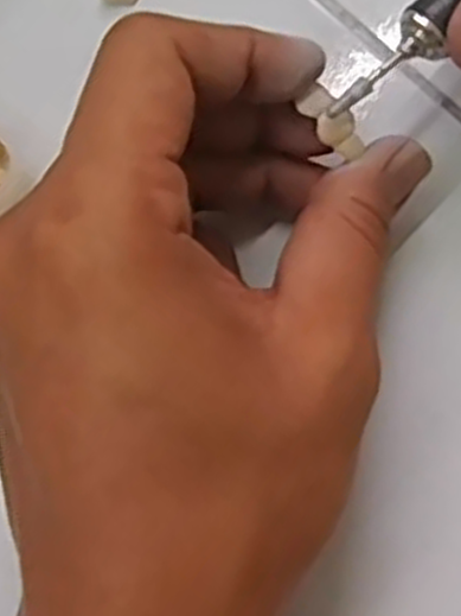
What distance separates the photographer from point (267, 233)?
0.839 feet

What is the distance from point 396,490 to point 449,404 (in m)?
0.026

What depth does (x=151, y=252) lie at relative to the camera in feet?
0.593

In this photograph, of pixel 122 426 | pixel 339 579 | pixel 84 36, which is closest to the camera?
pixel 122 426

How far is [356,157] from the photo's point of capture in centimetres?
22.8

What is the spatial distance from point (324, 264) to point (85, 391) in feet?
0.202

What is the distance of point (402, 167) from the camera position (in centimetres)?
23.1

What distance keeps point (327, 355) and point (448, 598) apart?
0.079 meters

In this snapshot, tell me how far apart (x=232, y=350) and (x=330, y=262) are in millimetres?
37

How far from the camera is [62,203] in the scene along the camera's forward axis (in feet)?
0.594

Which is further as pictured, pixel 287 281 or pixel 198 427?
pixel 287 281

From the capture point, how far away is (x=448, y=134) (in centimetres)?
25.6

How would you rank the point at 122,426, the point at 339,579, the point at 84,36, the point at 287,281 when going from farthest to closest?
the point at 84,36 > the point at 339,579 > the point at 287,281 > the point at 122,426

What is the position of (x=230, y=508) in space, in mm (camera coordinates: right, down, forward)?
(0, 37, 186)

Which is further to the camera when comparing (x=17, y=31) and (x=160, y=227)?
(x=17, y=31)

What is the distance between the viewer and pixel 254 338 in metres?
0.193

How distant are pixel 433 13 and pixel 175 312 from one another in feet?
0.325

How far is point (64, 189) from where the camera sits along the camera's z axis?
183 millimetres

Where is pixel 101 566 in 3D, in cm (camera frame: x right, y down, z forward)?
(-2.4, 4.7, 18.5)

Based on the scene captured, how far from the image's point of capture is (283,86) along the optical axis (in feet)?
0.713

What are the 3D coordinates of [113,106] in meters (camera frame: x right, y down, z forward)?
(-0.024, -0.041, 0.189)

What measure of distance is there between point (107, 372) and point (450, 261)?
112mm

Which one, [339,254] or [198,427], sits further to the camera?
[339,254]
